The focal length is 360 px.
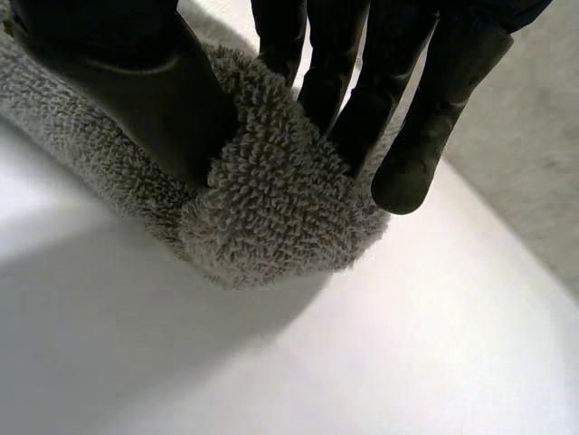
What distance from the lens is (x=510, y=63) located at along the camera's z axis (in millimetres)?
522

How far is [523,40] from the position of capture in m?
0.505
